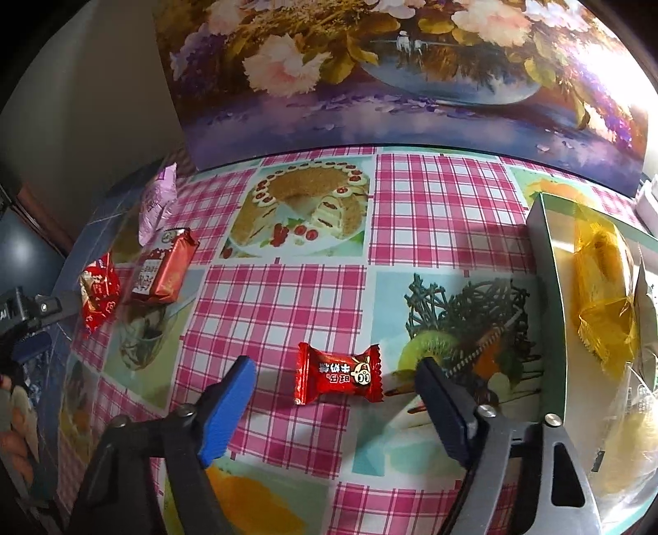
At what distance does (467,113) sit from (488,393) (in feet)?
0.74

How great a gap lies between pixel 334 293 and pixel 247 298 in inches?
2.32

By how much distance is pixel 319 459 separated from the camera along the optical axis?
0.354 feet

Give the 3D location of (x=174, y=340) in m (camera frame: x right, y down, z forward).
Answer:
(-0.118, 0.038, 0.159)

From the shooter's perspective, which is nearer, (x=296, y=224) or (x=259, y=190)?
(x=296, y=224)

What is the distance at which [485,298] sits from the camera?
12.8cm

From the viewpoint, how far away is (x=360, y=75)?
164mm

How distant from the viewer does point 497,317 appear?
121mm

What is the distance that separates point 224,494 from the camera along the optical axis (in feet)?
0.34

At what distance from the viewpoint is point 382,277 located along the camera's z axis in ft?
0.49

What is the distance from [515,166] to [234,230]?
26.7cm

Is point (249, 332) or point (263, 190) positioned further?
point (263, 190)

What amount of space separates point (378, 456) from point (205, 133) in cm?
34.4

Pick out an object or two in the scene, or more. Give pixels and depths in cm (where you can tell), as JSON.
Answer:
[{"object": "flower painting", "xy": [391, 82], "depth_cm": 16.3}, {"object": "box", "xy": [547, 264], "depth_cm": 10.3}, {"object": "yellow-wrapped snack", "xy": [605, 296]}, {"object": "small red candy", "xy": [339, 375], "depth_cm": 11.1}]

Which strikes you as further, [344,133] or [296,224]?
[344,133]

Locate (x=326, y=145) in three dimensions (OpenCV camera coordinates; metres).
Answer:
(-0.006, -0.145, 0.226)

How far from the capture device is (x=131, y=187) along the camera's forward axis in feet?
1.15

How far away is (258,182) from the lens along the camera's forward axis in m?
0.22
